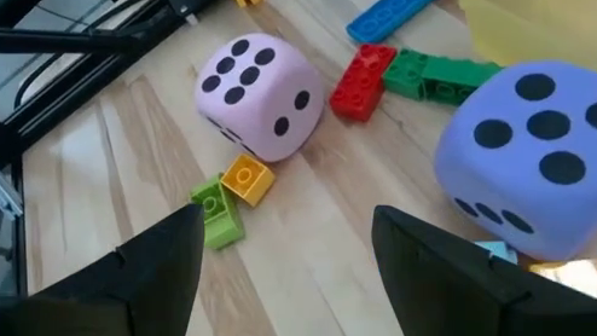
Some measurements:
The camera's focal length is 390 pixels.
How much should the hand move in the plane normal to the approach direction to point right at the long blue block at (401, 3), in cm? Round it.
right: 12 cm, then up: 6 cm
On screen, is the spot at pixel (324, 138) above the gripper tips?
yes
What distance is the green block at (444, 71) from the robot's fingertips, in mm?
227 mm
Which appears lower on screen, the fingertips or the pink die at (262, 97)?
the fingertips
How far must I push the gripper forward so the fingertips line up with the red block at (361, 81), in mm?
226 mm
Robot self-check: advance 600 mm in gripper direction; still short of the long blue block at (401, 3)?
no
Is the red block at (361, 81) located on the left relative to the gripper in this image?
no
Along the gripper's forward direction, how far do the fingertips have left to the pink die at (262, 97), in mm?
188 mm
